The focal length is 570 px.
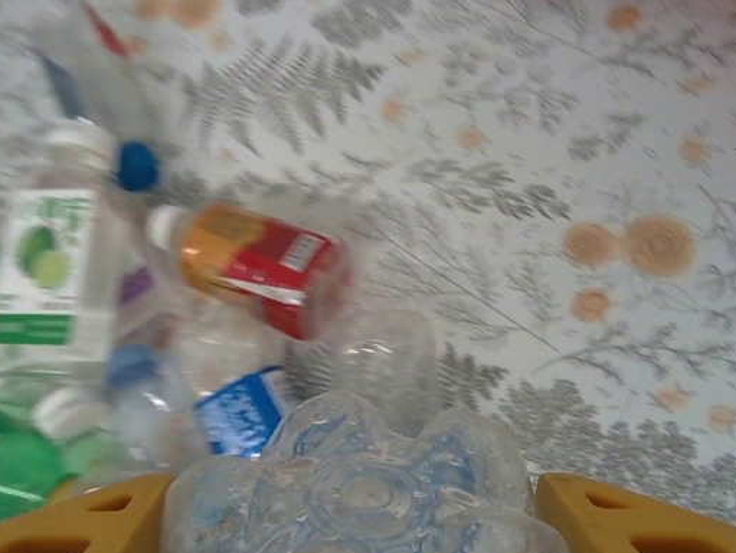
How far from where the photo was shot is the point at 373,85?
411mm

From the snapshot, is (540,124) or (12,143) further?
(12,143)

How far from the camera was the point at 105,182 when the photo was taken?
1.161ft

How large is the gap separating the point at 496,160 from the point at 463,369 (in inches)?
5.52

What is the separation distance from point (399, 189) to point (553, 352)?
145 mm

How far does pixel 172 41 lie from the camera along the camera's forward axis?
1.486 feet

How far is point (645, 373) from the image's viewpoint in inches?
12.97

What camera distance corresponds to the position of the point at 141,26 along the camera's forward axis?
463 millimetres

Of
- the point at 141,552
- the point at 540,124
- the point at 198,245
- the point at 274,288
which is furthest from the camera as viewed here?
the point at 540,124

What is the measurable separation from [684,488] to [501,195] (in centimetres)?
20.1

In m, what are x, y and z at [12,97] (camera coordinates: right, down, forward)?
(-0.296, -0.149, 0.467)

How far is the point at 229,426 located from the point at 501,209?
21.5 centimetres

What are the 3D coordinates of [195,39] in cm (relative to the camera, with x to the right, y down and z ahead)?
(-13.7, -18.7, 45.0)

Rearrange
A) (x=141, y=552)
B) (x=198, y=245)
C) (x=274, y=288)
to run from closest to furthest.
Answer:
1. (x=141, y=552)
2. (x=274, y=288)
3. (x=198, y=245)

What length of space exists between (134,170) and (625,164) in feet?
1.060

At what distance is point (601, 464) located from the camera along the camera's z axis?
0.320m

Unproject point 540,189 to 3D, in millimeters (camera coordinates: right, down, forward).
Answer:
(111, -56, 370)

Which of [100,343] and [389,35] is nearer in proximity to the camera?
[100,343]

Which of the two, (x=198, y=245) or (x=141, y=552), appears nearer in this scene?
(x=141, y=552)

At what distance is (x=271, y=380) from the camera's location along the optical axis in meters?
0.313

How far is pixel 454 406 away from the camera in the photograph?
13.44 inches

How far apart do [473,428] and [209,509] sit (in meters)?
0.040

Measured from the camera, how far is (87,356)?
12.76 inches
